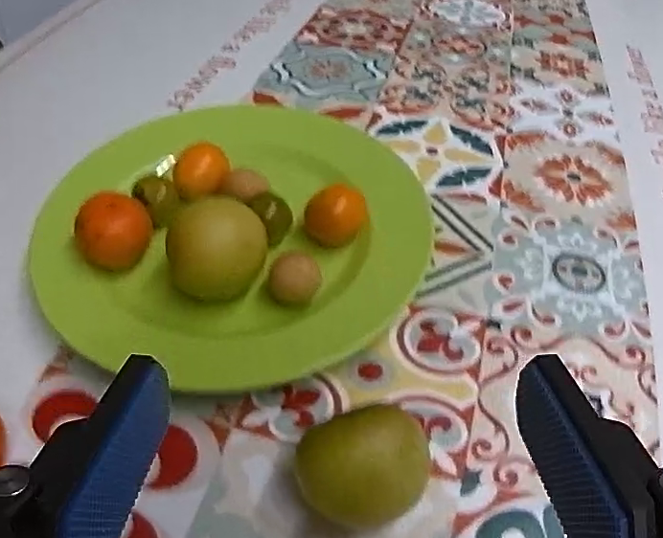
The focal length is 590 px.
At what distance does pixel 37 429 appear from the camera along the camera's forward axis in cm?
24.1

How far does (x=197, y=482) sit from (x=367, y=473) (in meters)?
0.079

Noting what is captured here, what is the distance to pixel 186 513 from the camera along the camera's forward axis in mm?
221

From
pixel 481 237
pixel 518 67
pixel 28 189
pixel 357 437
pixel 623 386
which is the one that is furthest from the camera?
pixel 518 67

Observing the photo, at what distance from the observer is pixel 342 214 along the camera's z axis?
12.01 inches

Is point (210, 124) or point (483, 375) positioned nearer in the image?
point (483, 375)

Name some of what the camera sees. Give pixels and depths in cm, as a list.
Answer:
- green plate (86, 309): 27.2 cm
- large yellow-green pear (217, 249): 26.7 cm
- green pear (361, 464): 19.4 cm

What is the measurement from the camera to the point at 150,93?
1.466ft

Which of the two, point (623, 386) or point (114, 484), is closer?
point (114, 484)

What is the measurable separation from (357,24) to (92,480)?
53.8 centimetres

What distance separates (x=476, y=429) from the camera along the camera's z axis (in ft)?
0.822

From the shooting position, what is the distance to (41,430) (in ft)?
0.792

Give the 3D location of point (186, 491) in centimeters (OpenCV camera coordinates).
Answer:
(-6.0, 9.3, 22.8)

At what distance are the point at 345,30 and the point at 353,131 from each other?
0.215 m

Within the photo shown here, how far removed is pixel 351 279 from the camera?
0.298 m

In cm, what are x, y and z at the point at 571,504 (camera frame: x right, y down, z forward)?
(3.8, 3.9, 8.6)

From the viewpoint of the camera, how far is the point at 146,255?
1.024 ft

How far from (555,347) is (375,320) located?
0.310 ft
